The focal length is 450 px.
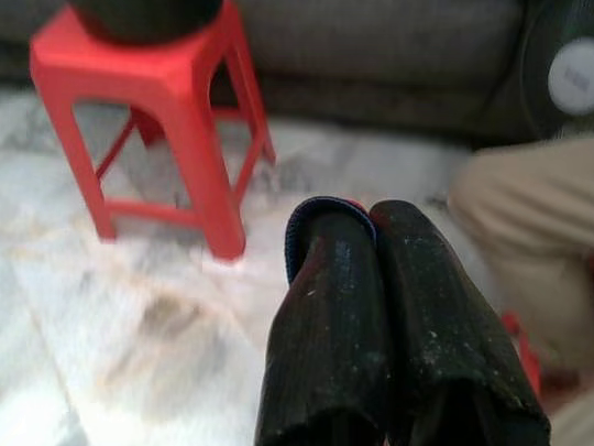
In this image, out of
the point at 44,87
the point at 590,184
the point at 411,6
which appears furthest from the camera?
the point at 411,6

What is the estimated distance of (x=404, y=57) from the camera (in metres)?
0.85

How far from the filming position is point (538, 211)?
0.52 metres

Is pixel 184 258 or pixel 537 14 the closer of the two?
pixel 537 14

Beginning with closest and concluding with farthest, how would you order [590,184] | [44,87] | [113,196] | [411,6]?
1. [590,184]
2. [44,87]
3. [411,6]
4. [113,196]

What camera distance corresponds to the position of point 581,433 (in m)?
0.36

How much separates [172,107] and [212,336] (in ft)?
1.38

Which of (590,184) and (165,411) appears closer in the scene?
(590,184)

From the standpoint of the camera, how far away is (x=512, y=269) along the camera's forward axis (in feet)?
1.93

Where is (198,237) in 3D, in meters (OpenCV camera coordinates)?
(-0.209, 0.030, 0.956)

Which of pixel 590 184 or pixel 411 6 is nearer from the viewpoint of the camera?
pixel 590 184

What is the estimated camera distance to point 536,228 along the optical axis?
53.1 cm

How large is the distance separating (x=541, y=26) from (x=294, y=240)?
82.3cm

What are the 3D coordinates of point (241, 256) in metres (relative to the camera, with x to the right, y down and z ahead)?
(-0.114, 0.067, 0.927)

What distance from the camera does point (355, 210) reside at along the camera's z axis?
3.38 inches

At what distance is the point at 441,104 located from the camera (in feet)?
3.11

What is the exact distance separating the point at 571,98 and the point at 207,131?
57.8 centimetres

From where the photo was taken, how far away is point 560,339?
23.82 inches

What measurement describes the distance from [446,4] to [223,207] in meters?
0.54

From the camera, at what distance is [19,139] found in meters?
1.15

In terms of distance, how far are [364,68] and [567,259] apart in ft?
1.74

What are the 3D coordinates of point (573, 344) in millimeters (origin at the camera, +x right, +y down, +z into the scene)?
(380, 166, 603)

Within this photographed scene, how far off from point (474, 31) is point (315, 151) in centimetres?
44.1
